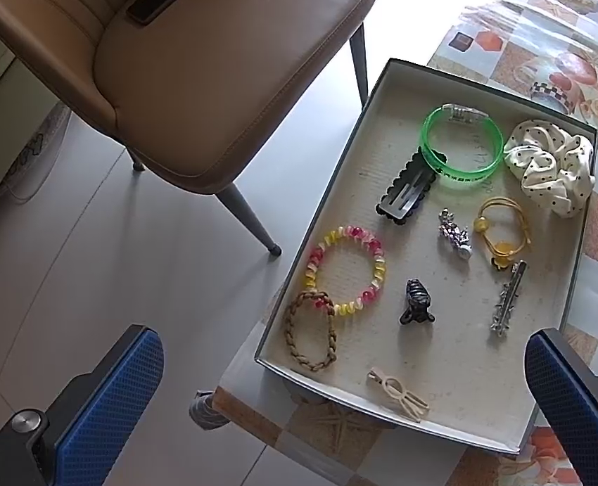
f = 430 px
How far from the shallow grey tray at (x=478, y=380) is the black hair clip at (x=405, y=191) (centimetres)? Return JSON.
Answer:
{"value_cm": 16.8}
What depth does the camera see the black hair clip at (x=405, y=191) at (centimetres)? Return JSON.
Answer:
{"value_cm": 35.6}
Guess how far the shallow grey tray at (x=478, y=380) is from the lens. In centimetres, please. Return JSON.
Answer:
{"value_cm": 31.1}
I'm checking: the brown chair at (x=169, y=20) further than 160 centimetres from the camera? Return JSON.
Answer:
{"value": false}
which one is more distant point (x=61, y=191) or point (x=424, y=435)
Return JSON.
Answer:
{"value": "point (x=61, y=191)"}
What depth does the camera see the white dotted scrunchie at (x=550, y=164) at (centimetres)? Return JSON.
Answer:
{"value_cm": 30.9}
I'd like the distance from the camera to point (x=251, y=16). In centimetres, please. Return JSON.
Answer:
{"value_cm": 62.3}
